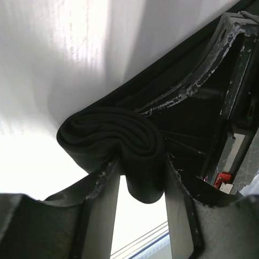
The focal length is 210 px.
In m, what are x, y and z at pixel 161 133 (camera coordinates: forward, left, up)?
(0.146, -0.022, -0.003)

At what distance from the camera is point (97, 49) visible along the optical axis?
5.59 inches

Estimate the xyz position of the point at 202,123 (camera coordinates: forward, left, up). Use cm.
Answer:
(13.3, -4.7, 0.4)

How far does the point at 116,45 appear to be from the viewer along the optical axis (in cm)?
14.7

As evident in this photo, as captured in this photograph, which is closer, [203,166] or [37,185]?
[203,166]

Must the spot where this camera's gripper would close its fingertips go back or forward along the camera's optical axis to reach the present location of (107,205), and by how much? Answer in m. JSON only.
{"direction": "back", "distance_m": 0.052}

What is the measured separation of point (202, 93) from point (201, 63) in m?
0.016

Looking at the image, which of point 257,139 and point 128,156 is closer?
point 257,139

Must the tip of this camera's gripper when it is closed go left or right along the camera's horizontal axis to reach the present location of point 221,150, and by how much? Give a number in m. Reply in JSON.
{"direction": "right", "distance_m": 0.044}

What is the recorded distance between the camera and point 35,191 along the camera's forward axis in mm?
185

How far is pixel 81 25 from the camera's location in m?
0.128

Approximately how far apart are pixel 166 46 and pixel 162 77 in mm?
25

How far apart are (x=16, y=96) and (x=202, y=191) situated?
0.391 feet

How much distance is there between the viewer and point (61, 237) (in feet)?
0.178

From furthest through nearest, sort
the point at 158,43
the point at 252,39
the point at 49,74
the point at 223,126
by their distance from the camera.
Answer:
the point at 158,43 > the point at 49,74 > the point at 223,126 > the point at 252,39

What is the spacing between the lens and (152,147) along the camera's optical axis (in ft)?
0.436

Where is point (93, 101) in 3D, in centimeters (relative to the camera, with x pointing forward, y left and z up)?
(16.4, 2.7, 2.1)

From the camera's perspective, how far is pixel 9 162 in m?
0.156

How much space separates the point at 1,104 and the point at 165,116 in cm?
10.2

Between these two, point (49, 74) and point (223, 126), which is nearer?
point (223, 126)

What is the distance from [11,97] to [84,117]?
0.047m

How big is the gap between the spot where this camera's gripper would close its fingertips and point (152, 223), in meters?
0.276

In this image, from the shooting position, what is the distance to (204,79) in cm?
11.1

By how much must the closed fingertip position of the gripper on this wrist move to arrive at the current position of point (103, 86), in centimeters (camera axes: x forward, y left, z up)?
(1.1, 2.7, 5.2)

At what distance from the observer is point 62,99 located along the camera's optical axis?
149 mm

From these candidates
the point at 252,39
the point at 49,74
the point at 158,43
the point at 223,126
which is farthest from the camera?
the point at 158,43

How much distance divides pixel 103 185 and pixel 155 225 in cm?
34.8
